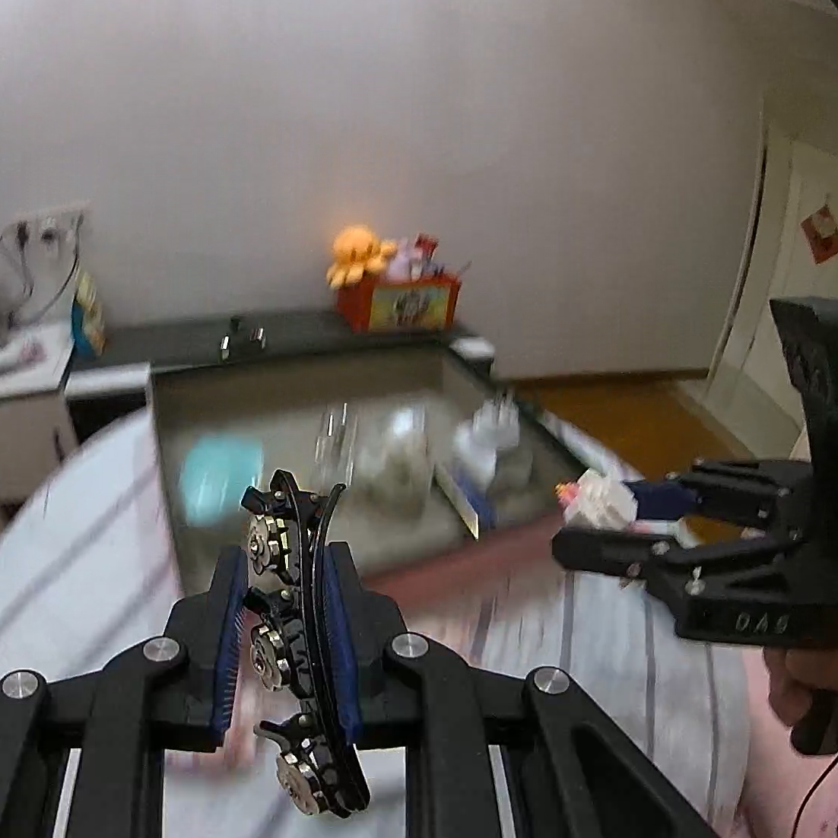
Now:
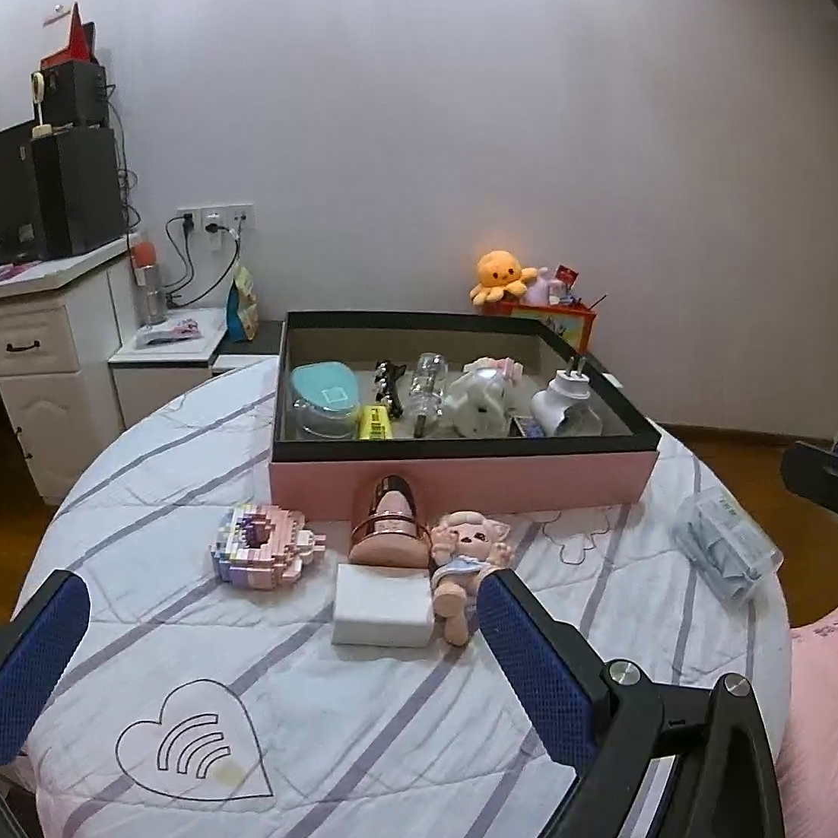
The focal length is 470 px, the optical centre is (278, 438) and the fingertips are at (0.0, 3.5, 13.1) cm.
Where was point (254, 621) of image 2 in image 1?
[221, 818]
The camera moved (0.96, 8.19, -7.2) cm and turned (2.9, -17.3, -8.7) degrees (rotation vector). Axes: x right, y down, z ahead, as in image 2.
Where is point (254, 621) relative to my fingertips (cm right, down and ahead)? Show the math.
Match in image 1: (221, 818)
Lens distortion: too large to triangulate
Depth ≈ 23.2 cm
Right of the camera ≈ -1.3 cm
Down from the camera ≈ 9.6 cm
From the fingertips = (right, down, depth) − fingertips = (-1.3, 9.6, 23.2) − (0.0, 3.5, 13.1) = (-1.3, 6.1, 10.1) cm
Would closing now pinch that exact spot? no
